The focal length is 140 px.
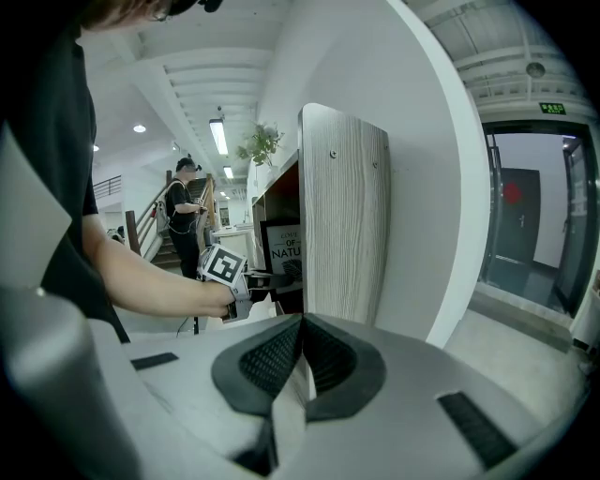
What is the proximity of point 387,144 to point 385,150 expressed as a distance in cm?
1.2

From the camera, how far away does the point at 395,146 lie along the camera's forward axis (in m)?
0.150

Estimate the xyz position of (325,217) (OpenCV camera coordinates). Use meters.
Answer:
(0.023, -0.024, 0.136)

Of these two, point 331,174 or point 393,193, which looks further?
point 393,193

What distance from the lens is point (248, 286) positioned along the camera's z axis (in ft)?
0.934

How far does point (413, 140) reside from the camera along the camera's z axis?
12.5cm

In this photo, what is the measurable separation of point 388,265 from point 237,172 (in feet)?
15.740

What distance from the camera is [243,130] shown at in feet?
6.883

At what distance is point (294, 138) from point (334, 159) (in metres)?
0.442

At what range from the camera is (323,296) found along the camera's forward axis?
154mm

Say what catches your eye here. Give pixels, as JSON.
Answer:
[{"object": "person", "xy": [187, 211]}]

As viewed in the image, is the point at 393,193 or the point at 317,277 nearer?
the point at 317,277

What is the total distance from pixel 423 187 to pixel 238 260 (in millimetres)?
315

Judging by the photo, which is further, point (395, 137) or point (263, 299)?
point (263, 299)

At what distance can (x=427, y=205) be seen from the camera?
0.428 feet

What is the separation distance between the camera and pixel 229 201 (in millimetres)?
3842

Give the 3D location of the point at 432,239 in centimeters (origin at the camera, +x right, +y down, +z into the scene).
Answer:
(15.1, -0.4, 13.0)

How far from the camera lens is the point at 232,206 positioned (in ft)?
12.798
